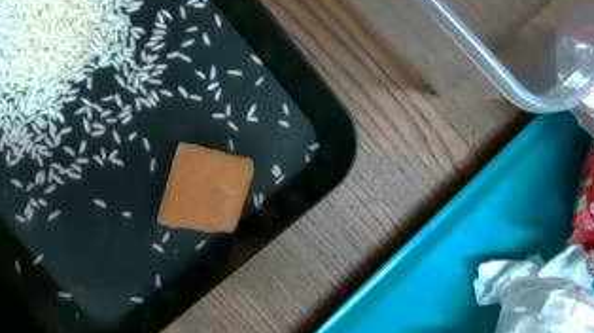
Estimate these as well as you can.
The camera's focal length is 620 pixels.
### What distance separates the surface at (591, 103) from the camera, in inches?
11.4

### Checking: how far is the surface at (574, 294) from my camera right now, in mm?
289

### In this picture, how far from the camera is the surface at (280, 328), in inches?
12.5

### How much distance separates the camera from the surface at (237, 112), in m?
0.305

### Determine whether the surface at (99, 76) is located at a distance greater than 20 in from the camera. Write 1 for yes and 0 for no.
0

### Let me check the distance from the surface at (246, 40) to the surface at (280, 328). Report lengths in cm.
14.7

